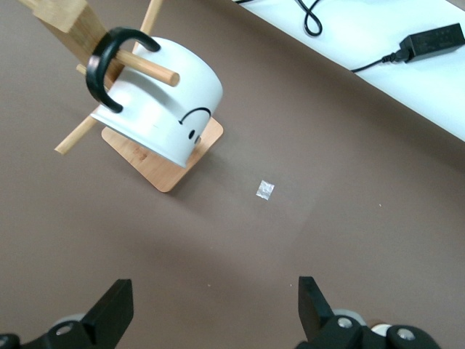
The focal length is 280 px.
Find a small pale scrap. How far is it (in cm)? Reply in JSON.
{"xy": [265, 190], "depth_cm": 51.1}
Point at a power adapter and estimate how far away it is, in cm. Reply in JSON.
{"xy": [432, 42], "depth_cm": 52.7}
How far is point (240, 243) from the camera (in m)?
0.50
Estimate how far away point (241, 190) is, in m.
0.51
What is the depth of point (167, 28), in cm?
53.0
